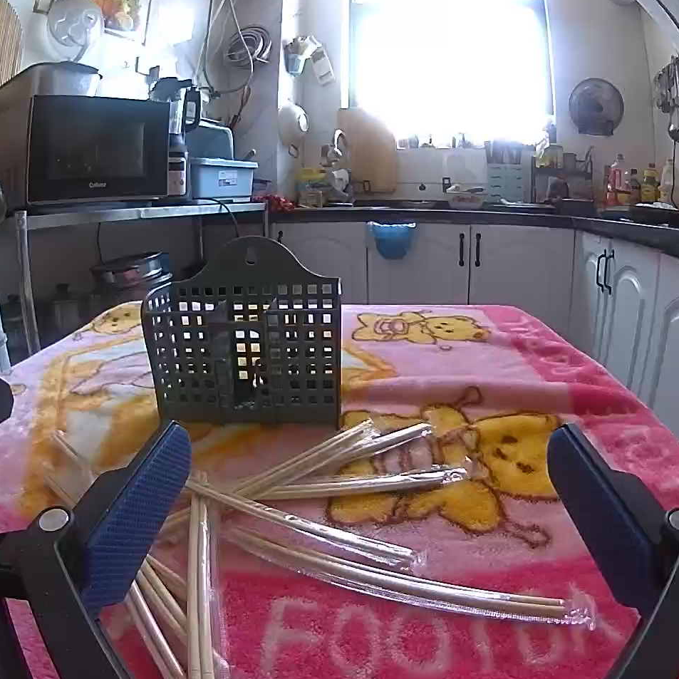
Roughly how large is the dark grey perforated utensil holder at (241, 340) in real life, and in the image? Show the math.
Physical span ≈ 17.6 cm
Opposite edges: (240, 423), (242, 237)
Apparent span = √((242 - 240)² + (423 - 237)²) = 186 px
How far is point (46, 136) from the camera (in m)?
0.740
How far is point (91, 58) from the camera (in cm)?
113.6
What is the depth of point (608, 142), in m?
1.856
